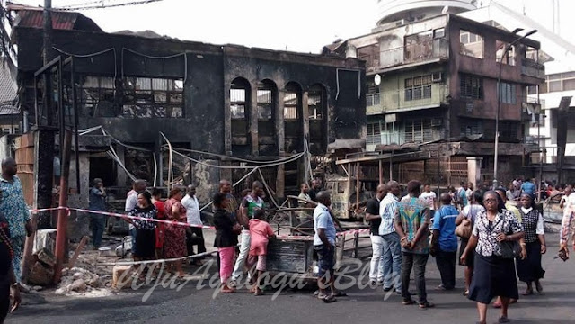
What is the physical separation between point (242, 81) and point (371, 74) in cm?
1627

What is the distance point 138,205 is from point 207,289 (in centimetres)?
195

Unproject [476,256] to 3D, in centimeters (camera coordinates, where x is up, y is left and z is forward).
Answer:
(-114, -230, 625)

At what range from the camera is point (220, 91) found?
856 inches

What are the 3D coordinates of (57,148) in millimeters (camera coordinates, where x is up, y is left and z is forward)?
(354, 6268, 13992)

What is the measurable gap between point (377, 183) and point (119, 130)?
10.0 metres

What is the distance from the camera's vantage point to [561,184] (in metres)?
31.1

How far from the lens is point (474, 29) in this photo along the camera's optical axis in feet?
115

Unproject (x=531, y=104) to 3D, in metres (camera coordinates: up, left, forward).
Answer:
(4.20, -17.96, 37.88)

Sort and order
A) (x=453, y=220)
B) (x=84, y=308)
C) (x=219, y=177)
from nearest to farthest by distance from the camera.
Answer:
1. (x=84, y=308)
2. (x=453, y=220)
3. (x=219, y=177)

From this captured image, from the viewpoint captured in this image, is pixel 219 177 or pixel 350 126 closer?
pixel 219 177

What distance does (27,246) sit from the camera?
26.9 feet

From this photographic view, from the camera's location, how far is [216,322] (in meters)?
6.66

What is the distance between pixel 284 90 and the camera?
2305cm

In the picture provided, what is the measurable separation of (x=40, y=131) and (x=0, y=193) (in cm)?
412

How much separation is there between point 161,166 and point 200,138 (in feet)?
10.3

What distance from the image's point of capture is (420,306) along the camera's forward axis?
24.0 feet

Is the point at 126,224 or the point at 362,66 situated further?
the point at 362,66

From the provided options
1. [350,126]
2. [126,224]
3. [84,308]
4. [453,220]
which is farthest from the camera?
[350,126]

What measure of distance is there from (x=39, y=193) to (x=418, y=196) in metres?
6.50

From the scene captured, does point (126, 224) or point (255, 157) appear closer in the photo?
point (126, 224)

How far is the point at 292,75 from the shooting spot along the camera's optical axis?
75.9 ft

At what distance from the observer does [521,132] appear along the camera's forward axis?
130ft
